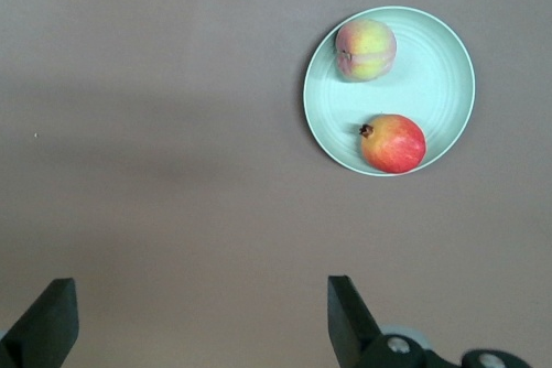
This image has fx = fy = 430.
Prompt: Ignore everything else; how wide is the red fruit seen at (393,143)?
Response: ~7.7 cm

Prompt: What depth would a depth sensor at the camera report for the plate seen at (428,88)?
Response: ~57.8 cm

Prompt: How far do you reckon the plate seen at (428,88) is from the red fruit seen at (393,143)?
Response: ~11.2 cm

Prompt: In this image, is the peach seen at (366,44) narrower than 15 cm? Return a boolean.
Response: True

